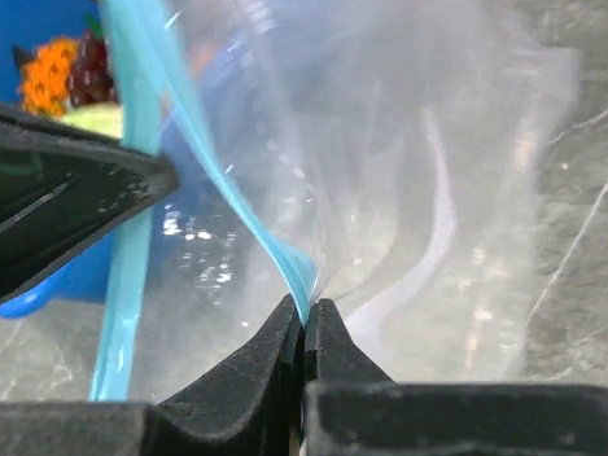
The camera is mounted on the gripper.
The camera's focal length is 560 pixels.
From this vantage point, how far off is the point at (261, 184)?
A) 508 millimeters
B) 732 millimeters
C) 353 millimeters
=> A) 508 millimeters
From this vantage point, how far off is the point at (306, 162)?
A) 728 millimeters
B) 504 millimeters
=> B) 504 millimeters
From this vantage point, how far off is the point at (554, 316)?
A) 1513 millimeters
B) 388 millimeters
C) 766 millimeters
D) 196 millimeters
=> B) 388 millimeters
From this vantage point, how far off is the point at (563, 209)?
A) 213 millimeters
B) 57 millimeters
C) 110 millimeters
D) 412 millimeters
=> D) 412 millimeters
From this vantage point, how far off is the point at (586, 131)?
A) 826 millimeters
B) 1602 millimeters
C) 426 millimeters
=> C) 426 millimeters
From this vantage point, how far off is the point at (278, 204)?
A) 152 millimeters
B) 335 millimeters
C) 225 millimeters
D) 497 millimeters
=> D) 497 millimeters
